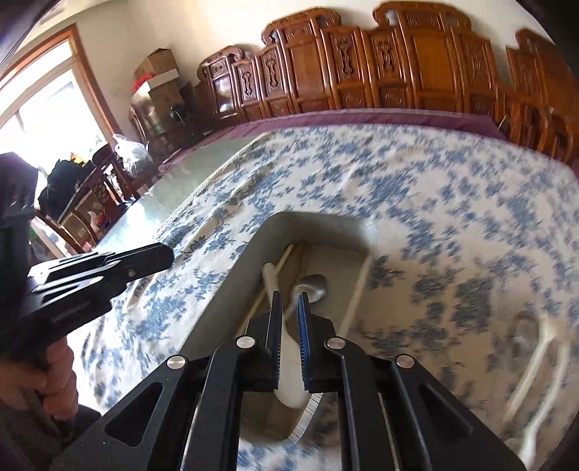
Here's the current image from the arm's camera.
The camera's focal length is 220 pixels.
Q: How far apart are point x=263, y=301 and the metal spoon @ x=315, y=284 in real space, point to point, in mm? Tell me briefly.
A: 59 mm or so.
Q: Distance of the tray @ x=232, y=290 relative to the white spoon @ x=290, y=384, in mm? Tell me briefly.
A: Estimated: 105 mm.
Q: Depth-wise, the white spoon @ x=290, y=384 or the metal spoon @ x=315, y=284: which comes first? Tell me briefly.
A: It's the white spoon.
